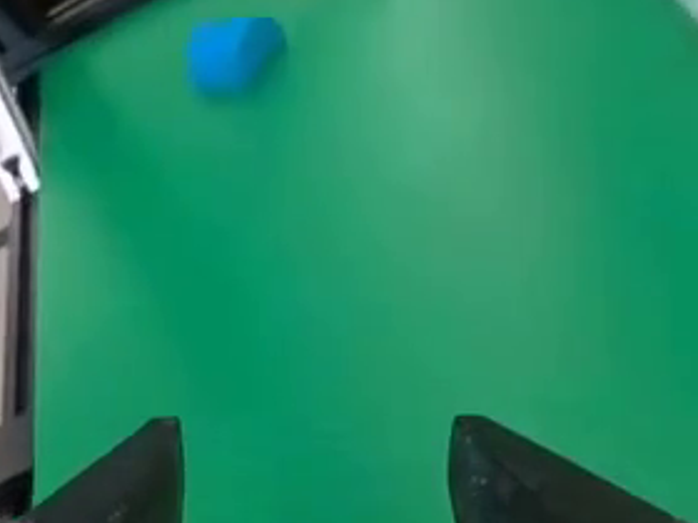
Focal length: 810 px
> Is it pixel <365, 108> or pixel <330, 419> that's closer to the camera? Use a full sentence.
Depth-wise, of pixel <365, 108> and pixel <330, 419>, the nearer is pixel <330, 419>.
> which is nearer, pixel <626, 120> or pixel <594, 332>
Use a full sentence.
Weighing pixel <626, 120> against pixel <594, 332> for camera distance, the nearer is pixel <594, 332>.
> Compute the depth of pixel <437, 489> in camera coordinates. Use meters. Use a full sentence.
Seen from the camera, pixel <437, 489> lies at a depth of 0.215 m.
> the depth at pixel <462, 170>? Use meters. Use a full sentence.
The estimated depth of pixel <462, 170> from the camera is 0.284 m.
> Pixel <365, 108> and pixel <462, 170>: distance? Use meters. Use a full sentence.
The direct distance between pixel <365, 108> and pixel <462, 170> works out to 0.058 m.
